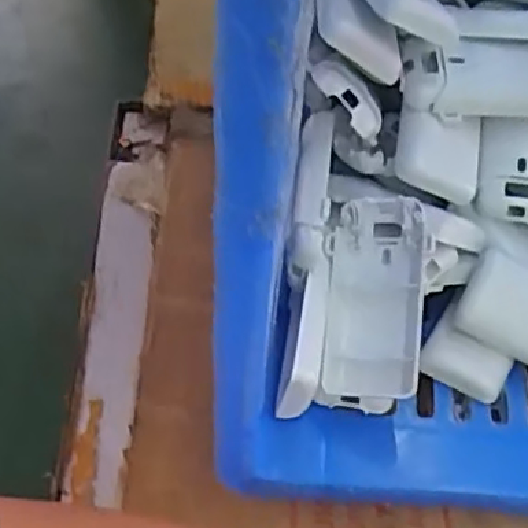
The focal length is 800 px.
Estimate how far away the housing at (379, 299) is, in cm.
37.4
